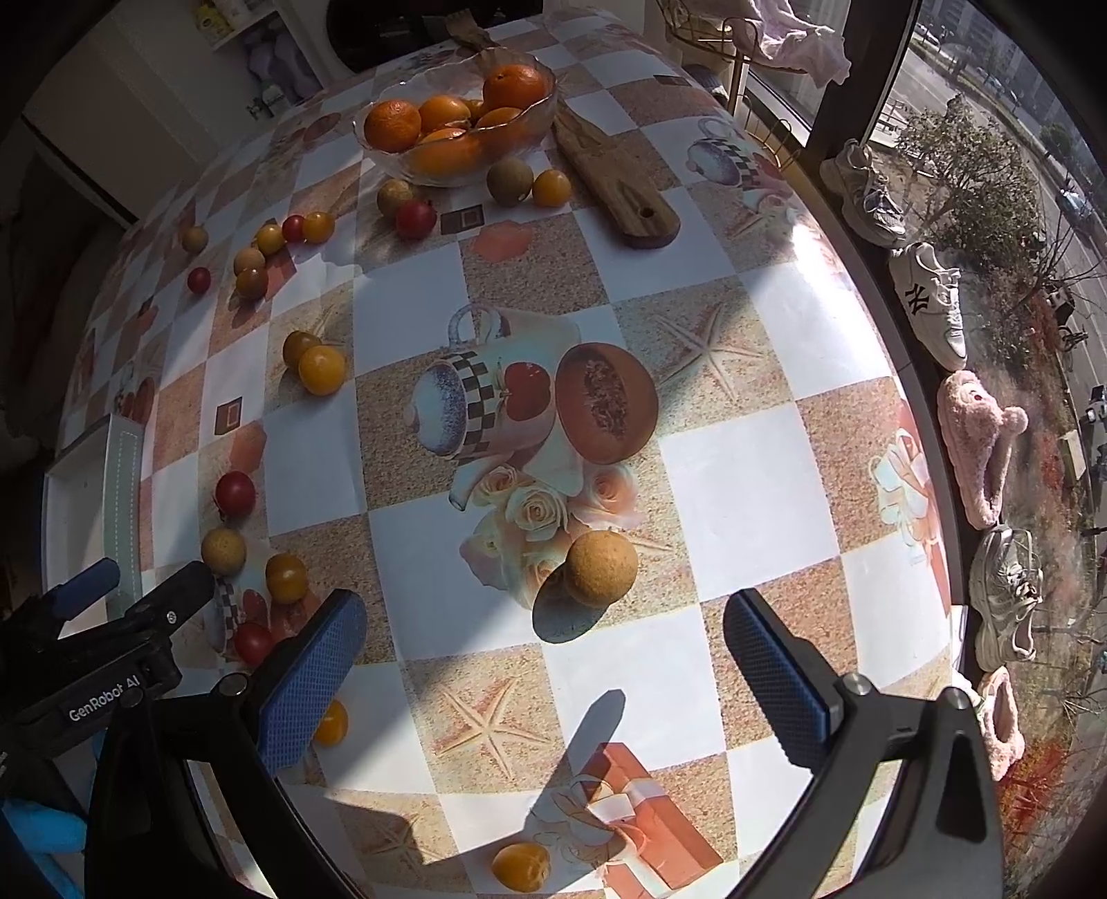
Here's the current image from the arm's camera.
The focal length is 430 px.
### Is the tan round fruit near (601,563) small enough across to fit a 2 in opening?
Yes.

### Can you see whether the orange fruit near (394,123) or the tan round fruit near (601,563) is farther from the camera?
The orange fruit.

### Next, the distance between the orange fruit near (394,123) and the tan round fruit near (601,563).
Roughly 252 mm.

